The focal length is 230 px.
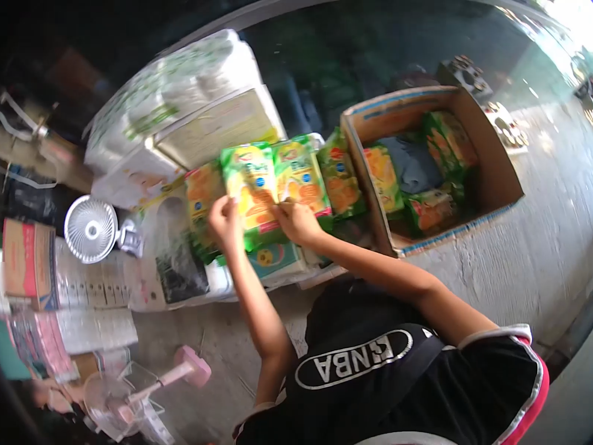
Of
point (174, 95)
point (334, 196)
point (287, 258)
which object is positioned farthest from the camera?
point (287, 258)

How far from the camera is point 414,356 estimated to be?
0.579 ft

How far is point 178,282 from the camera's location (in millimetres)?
520

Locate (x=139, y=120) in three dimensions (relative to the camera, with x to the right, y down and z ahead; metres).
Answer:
(-0.312, -0.193, 0.331)

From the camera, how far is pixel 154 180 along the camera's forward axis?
0.491 m

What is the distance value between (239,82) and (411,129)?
59.6 cm

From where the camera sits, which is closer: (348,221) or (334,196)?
(334,196)

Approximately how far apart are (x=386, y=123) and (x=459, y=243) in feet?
3.527

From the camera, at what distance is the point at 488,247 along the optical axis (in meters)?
1.139

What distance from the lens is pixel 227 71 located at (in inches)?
13.26

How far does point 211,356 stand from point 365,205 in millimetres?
1535

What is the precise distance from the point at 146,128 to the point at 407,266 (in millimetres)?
554

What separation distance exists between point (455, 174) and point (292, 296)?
1.061 m

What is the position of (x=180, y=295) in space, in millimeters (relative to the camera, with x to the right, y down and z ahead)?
(-307, 188, 518)

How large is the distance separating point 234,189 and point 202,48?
31.6 cm

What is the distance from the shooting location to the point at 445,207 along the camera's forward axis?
59.9cm

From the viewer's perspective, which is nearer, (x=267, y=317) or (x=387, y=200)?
(x=267, y=317)

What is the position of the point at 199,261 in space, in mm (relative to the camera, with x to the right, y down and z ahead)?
(-233, 93, 505)

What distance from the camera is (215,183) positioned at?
51.8 cm

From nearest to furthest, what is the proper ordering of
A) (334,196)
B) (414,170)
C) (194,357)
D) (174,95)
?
(174,95), (334,196), (414,170), (194,357)

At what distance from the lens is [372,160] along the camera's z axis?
25.71 inches

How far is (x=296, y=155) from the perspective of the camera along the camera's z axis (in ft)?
1.753

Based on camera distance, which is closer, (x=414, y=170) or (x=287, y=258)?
(x=287, y=258)
